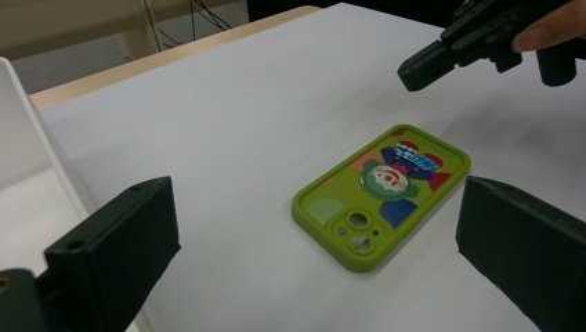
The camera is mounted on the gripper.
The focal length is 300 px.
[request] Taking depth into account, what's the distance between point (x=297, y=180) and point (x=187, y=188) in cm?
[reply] 9.2 cm.
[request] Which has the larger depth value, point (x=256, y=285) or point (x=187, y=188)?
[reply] Point (x=187, y=188).
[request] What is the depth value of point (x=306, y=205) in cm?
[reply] 22.3 cm.
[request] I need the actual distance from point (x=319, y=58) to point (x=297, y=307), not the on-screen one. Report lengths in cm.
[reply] 34.7 cm.
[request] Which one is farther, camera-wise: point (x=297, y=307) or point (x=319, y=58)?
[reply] Point (x=319, y=58).
